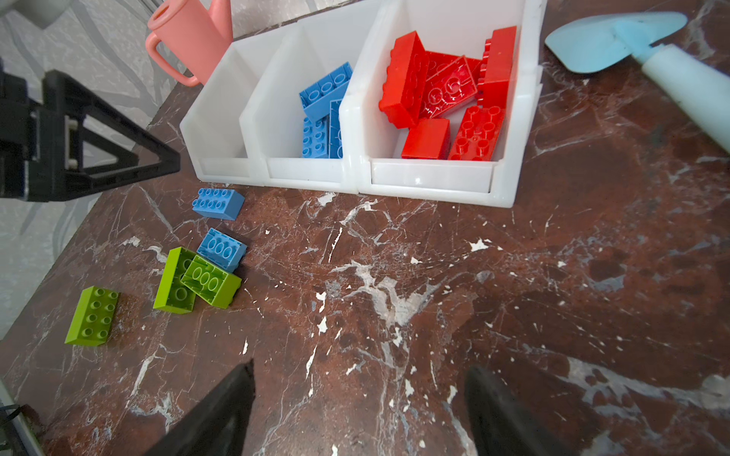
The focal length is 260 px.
Is the blue lego at pixel [219, 203] closest to the left or right edge of the photo?
Answer:
left
Would sliding the blue lego at pixel [219, 203] a little leftward in the image bring it nearer to the lime green lego at pixel [89, 328]?
Answer:
yes
Suppose the image is mirrored so that its left and right trade places. Is the green brick at pixel [176, 296] then on the right or left side?
Answer:
right
If a printed copy of the photo were rotated by 180 degrees once, where would the lime green lego at pixel [89, 328] be, right or left?
Answer:
right
